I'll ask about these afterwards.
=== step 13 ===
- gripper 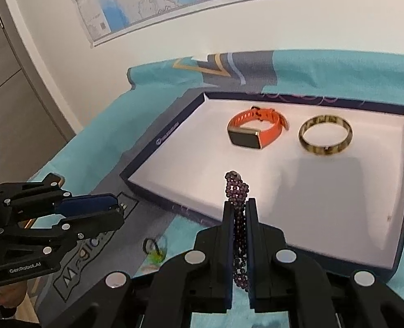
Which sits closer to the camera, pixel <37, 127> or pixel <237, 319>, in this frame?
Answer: Pixel <237, 319>.
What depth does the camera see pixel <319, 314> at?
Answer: 5.0 centimetres.
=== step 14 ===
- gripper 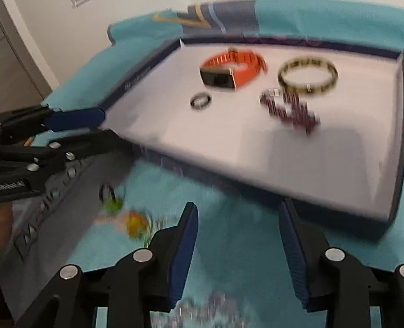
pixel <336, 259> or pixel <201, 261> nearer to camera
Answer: Pixel <336, 259>.
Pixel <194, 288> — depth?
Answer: 14.6 centimetres.
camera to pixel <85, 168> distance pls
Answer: 26.2 centimetres.
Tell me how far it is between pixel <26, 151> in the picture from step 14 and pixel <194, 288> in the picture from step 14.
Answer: 14.1 centimetres.
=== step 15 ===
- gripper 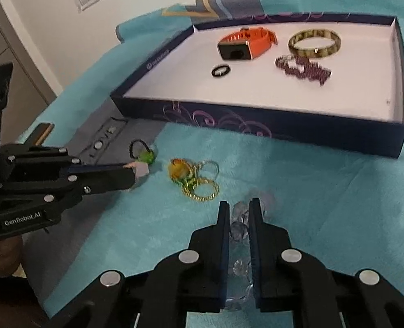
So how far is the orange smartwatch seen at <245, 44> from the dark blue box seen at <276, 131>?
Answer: 13.6 centimetres.
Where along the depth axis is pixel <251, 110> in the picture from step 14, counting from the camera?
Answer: 22.7 centimetres.
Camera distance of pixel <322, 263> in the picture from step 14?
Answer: 7.1 centimetres.
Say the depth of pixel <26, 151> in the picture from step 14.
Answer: 14.1 centimetres.
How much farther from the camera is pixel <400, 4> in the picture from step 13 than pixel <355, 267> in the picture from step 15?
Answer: 9.5 centimetres.
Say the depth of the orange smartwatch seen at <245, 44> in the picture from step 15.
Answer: 25.6 centimetres.
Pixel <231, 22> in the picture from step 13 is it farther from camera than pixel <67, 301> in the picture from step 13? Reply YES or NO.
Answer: YES.
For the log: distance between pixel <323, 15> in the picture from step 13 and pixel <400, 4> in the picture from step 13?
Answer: 11.9 centimetres.
